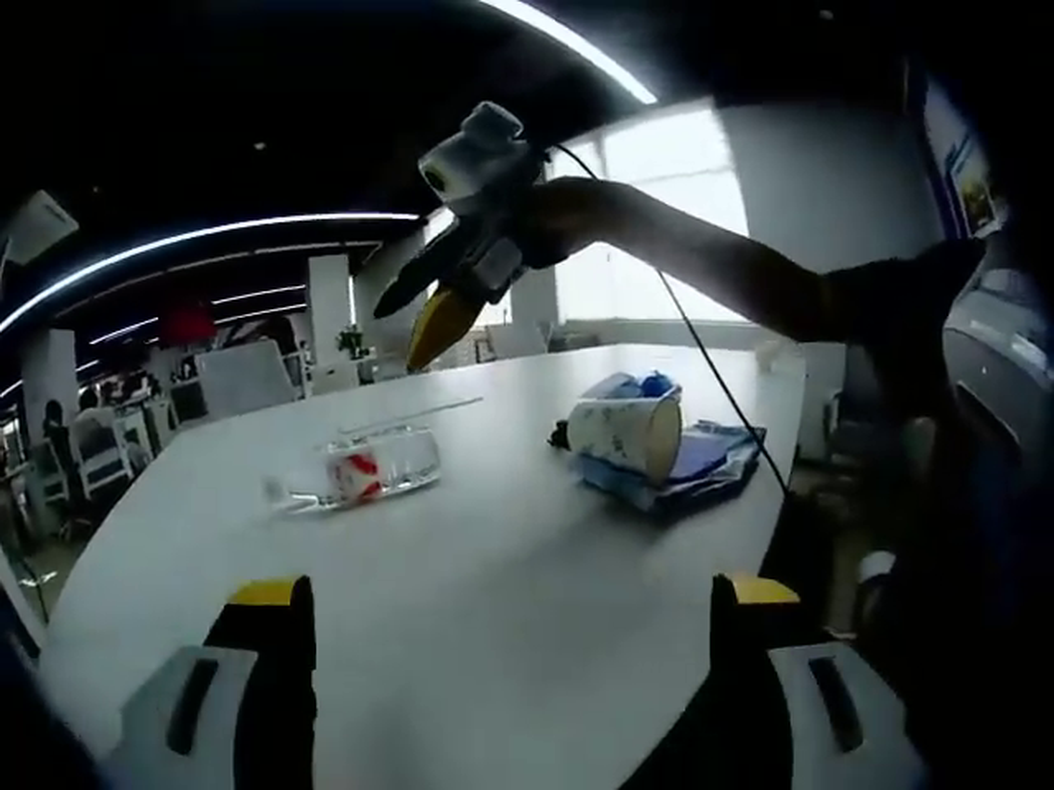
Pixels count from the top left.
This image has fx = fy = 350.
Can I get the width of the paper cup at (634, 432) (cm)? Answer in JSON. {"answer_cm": 5.7}
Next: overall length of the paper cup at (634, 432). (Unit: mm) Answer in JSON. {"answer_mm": 96}
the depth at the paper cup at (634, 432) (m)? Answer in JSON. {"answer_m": 0.256}
